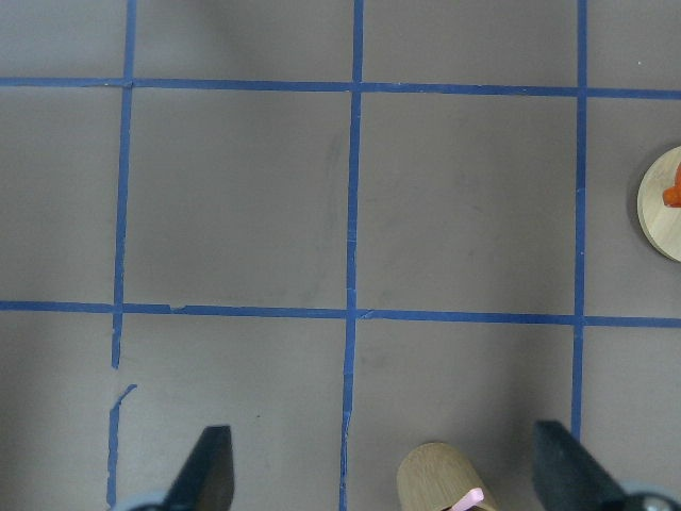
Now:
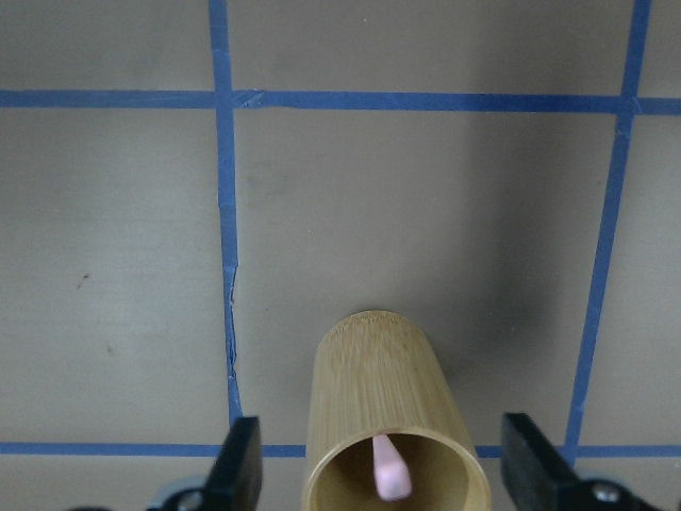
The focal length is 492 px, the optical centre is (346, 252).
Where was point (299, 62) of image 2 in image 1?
[394, 295]
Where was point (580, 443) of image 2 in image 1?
out of view
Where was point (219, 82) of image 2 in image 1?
[349, 304]
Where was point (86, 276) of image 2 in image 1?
[259, 416]
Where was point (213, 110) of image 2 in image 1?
[344, 319]
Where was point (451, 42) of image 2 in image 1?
[477, 286]
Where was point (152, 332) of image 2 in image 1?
[294, 454]
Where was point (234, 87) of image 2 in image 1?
[357, 307]
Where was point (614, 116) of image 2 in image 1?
[572, 326]
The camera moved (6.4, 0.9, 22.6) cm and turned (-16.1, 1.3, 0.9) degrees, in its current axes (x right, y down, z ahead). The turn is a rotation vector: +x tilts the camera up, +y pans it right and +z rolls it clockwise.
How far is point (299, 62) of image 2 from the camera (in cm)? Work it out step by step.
In image 1: (394, 295)
Lens distortion: small
Without the rotation = (394, 295) rotated by (16.1, -1.3, -0.9) degrees = (383, 155)
Shift in y = 155 − 62 = 93 px
Pixels from centre = 155 − 252 = -97 px
Depth = (focal length × move down − pixels from centre × move ahead) / shift = (492 × 0.9 − (-97) × 22.6) / 93 = (442.8 − (-2192.2)) / 93 = 2635 / 93 = 28.3 cm
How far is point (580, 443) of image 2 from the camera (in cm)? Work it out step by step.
In image 1: out of view, so can't triangulate
Estimated depth ≈ 35.3 cm
